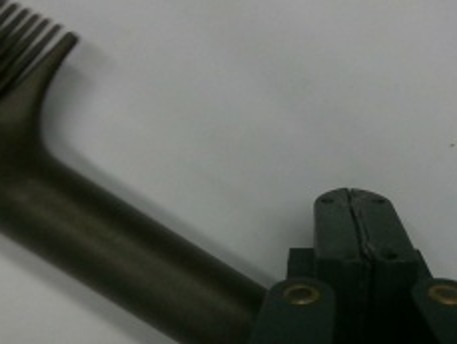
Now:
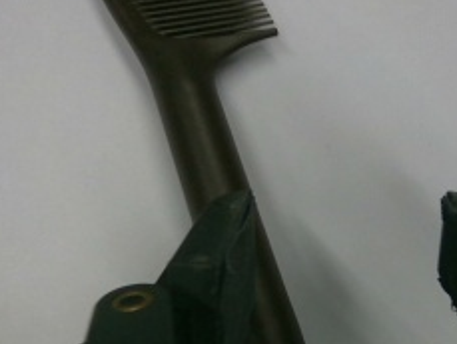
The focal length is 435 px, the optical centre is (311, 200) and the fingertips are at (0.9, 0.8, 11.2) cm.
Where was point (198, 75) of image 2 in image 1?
[27, 160]
